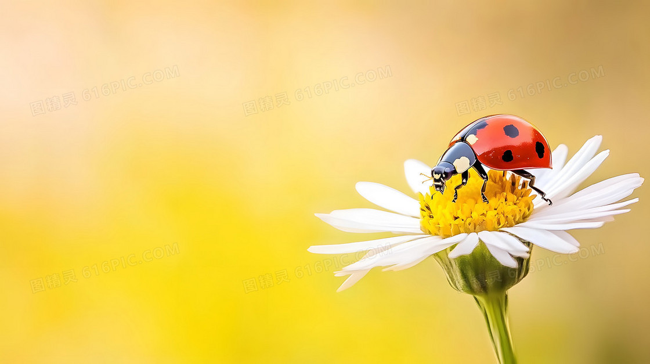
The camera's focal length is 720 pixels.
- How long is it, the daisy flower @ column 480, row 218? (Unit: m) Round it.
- about 0.02 meters
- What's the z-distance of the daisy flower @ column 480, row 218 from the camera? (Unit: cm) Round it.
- about 4 centimeters
